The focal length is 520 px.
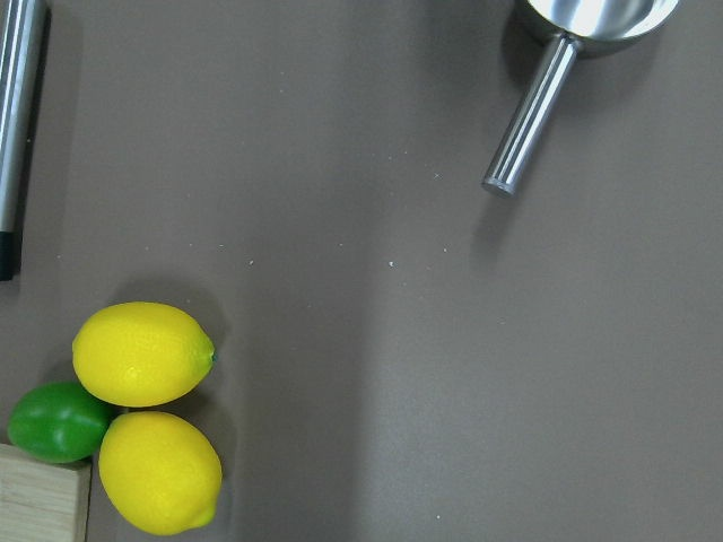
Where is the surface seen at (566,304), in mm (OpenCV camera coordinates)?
(133, 23, 341)

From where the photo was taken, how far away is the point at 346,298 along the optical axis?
1.175 ft

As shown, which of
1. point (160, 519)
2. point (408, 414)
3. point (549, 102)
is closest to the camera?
point (549, 102)

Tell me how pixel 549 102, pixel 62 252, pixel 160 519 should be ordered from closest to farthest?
pixel 549 102 → pixel 160 519 → pixel 62 252

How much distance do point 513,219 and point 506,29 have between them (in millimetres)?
123

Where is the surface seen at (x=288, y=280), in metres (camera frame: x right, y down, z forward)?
(-0.052, 0.008, 0.362)

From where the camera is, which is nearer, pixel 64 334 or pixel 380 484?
pixel 380 484

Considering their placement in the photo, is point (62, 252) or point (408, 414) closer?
point (408, 414)

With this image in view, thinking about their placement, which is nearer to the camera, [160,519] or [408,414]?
[160,519]

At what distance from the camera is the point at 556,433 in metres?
0.345

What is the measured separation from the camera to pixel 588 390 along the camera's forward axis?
34.1cm

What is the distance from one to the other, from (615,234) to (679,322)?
0.069 meters

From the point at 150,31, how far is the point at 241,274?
184 millimetres

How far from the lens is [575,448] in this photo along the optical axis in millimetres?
344

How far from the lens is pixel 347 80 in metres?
0.352

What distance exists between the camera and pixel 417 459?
1.170 feet

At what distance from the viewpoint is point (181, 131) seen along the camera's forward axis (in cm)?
36.7

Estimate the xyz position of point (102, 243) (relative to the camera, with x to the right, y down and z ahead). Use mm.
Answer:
(-189, -19, 378)

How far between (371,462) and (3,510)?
0.272 m

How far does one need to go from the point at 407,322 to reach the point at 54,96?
0.302 metres

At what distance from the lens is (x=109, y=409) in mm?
360

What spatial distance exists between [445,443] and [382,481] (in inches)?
2.03

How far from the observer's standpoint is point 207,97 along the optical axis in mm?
364
